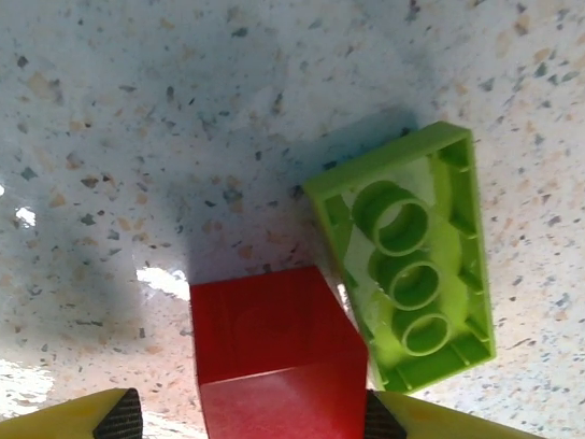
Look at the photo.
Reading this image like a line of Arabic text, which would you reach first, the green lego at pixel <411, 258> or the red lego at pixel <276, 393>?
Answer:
The green lego.
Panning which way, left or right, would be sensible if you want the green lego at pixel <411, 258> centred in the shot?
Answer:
Right.
